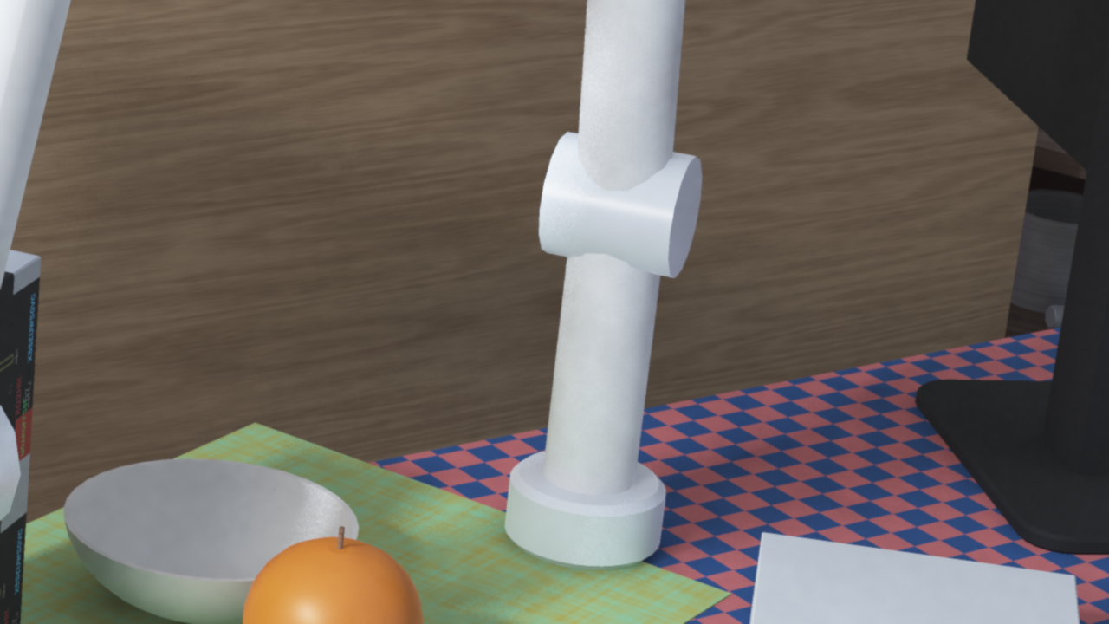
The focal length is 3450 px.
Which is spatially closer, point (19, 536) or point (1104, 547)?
point (19, 536)

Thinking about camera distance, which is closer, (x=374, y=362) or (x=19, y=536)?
(x=19, y=536)

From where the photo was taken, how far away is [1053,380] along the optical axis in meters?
1.908

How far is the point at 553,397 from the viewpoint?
1.714 meters

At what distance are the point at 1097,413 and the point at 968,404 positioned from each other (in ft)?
0.362

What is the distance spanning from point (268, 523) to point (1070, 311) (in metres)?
0.481

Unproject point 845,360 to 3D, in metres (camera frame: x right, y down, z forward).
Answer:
(0.212, 0.035, 2.511)

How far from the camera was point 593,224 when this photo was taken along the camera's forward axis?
1.657 meters

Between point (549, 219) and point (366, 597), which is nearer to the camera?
point (366, 597)

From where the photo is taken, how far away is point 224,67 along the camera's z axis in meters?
2.082

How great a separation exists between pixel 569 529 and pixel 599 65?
23.6cm

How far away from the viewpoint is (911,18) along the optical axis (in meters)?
2.432

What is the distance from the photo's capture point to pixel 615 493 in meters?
1.715

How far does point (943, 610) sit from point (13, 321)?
1.486 feet

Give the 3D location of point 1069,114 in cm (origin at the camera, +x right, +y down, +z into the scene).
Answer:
(29.4, -11.2, 196.3)

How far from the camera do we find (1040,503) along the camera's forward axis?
1.828m

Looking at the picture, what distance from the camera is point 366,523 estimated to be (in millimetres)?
1735
